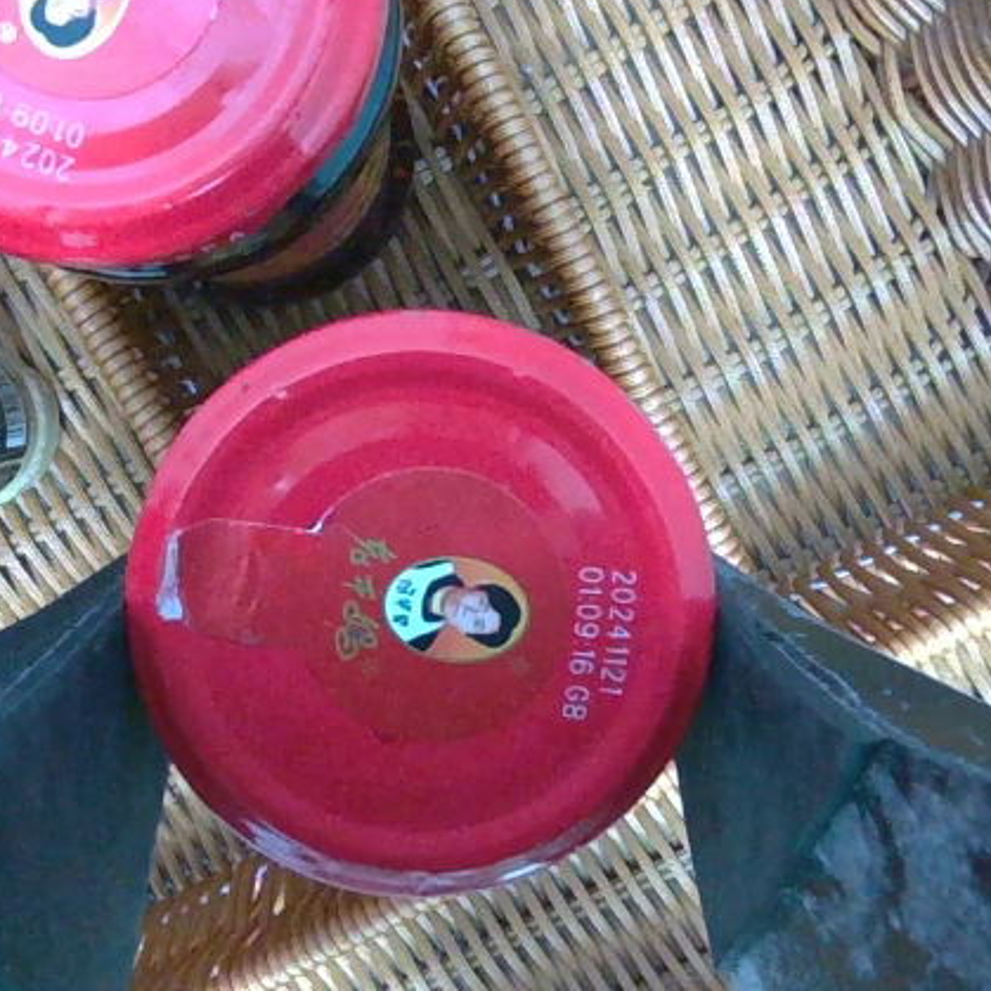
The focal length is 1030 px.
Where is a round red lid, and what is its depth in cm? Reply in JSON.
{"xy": [422, 590], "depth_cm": 10.7}
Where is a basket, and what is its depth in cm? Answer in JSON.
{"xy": [791, 176], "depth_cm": 24.4}
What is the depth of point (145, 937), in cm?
10.0
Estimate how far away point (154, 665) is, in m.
0.102
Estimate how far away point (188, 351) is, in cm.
23.9
